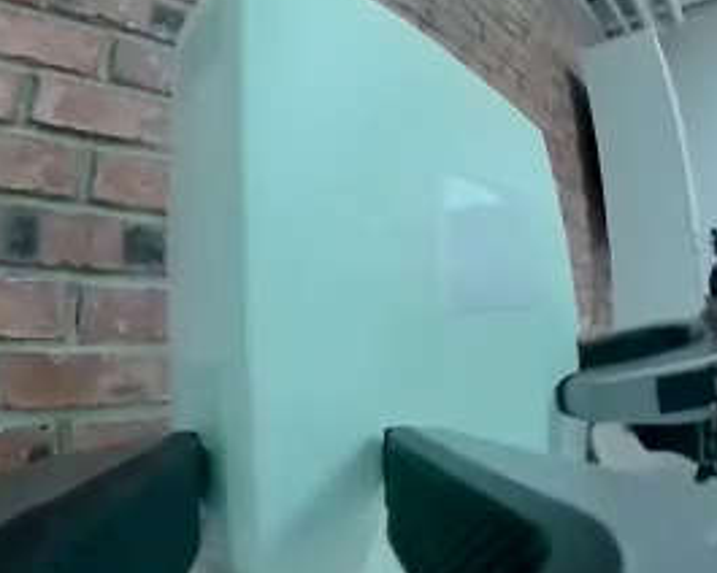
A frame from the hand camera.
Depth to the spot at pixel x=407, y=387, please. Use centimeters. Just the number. 11.9
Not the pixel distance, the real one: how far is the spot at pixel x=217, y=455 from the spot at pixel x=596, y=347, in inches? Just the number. 10.6
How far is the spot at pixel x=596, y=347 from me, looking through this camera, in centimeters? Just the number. 27.4
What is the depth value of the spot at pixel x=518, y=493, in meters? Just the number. 0.067
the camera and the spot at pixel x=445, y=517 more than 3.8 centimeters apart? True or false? true
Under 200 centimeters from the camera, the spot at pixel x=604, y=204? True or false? true
